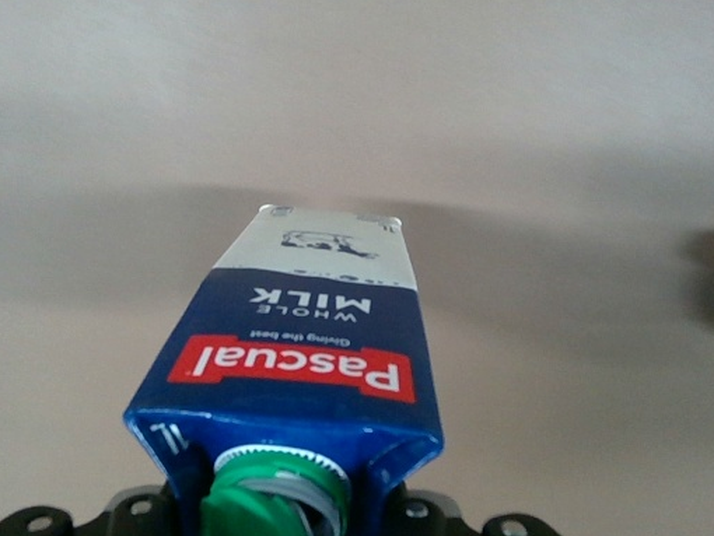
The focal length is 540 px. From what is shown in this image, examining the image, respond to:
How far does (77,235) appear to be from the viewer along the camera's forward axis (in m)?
0.43

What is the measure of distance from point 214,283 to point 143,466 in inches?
15.68

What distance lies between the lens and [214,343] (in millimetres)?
138

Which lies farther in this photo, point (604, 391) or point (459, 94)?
point (604, 391)

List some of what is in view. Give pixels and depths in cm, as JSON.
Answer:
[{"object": "green cap", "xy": [261, 532], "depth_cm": 11.0}]

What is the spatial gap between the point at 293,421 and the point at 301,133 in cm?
31.6

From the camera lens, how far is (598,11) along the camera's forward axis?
1.228 ft

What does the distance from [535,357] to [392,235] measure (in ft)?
0.85

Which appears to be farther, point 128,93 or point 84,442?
point 84,442

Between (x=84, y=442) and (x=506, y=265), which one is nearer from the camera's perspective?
(x=506, y=265)

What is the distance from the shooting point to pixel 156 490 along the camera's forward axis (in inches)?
4.84

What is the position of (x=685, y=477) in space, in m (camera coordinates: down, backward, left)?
(0.183, -0.482, -0.285)

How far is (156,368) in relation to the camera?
125 mm

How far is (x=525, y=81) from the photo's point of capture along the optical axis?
15.28 inches

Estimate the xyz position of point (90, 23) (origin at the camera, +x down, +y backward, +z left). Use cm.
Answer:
(-17.6, -38.0, 19.2)

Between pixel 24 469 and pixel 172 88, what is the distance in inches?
15.30

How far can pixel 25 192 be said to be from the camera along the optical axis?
41.7cm

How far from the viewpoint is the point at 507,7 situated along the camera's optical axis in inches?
14.72
